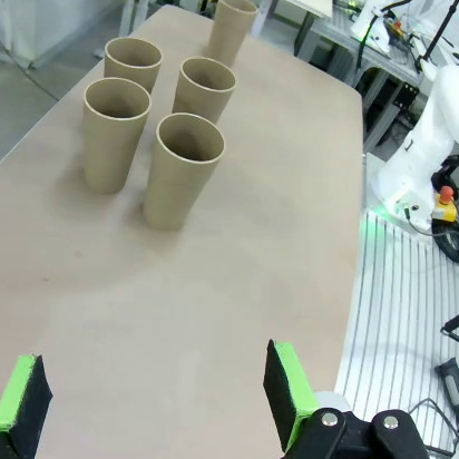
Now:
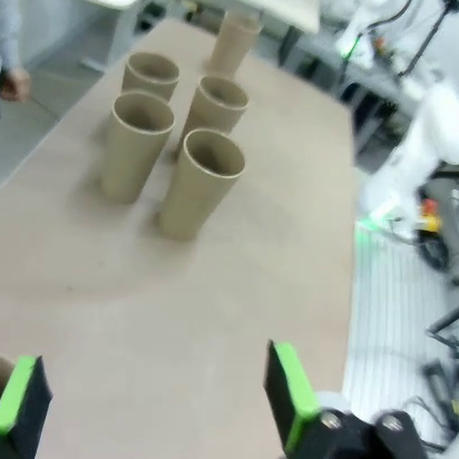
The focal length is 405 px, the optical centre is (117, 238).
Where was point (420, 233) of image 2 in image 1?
[437, 223]
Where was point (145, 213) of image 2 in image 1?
[128, 203]
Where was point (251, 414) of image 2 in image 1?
[232, 416]
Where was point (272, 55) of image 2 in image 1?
[288, 41]
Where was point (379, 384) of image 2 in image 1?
[387, 384]
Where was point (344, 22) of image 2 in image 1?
[360, 5]
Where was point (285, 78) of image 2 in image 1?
[290, 61]
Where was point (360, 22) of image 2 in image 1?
[375, 5]
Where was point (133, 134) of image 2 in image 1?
[105, 121]
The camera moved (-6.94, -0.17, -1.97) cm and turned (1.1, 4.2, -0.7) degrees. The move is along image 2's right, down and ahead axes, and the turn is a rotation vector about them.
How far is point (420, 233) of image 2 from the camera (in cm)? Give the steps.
In image 1: (437, 223)
Lens distortion: too large to triangulate
Estimated depth ≈ 97.4 cm
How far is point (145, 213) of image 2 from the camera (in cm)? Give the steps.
In image 1: (128, 203)
Lens distortion: small
Without the rotation = (128, 203) rotated by (-1.1, -4.2, 0.7) degrees = (99, 211)
Disparity in x = 99 − 145 = -46 px
Pixels from centre = 99 − 117 = -18 px
Depth = (focal length × move right − pixels from centre × move ahead) ÷ disparity = (405 × (-6.94) − (-18) × (-1.97)) ÷ (-46) = (-2810.7 − 35.46) ÷ (-46) = -2846.16 ÷ (-46) = 61.9 cm
